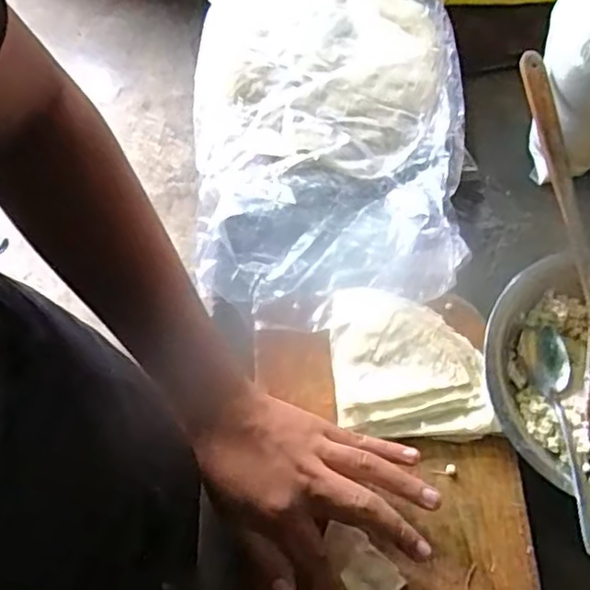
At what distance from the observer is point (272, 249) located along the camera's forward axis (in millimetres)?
564

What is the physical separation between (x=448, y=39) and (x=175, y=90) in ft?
3.897

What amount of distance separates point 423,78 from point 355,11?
0.331 ft

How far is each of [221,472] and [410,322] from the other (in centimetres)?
17.8

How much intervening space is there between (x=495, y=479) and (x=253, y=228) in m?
0.281

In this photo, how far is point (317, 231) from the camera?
565mm

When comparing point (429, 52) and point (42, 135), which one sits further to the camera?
point (429, 52)

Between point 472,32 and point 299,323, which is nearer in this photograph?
point 299,323

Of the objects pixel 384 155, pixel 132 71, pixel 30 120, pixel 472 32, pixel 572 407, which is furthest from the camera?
pixel 132 71

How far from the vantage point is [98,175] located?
41.7cm

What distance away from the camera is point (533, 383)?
49.4 cm

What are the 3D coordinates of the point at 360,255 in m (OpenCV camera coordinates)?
(0.058, -0.035, 0.552)

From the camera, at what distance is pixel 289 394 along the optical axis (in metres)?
0.505

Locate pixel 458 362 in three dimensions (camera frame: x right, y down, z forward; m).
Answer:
(0.124, 0.049, 0.486)

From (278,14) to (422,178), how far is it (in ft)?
0.725

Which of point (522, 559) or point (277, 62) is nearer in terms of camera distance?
point (522, 559)

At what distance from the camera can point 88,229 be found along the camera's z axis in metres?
0.434

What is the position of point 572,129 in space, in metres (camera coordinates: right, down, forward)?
(0.238, -0.143, 0.528)

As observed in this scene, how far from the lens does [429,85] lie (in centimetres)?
57.0

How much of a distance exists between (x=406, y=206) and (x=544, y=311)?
14.4 cm

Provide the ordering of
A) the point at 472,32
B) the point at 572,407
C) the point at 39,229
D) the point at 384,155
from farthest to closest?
1. the point at 472,32
2. the point at 384,155
3. the point at 572,407
4. the point at 39,229

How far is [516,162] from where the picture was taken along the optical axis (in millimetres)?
584

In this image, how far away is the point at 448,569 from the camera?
45.5 centimetres
